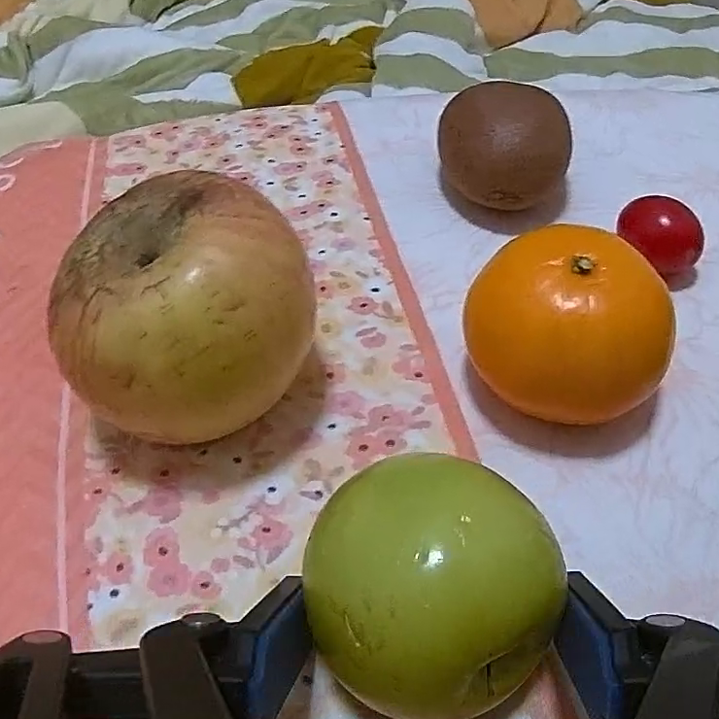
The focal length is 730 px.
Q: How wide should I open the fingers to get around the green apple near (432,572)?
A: 4.9cm
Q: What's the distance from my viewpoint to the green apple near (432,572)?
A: 12.1cm
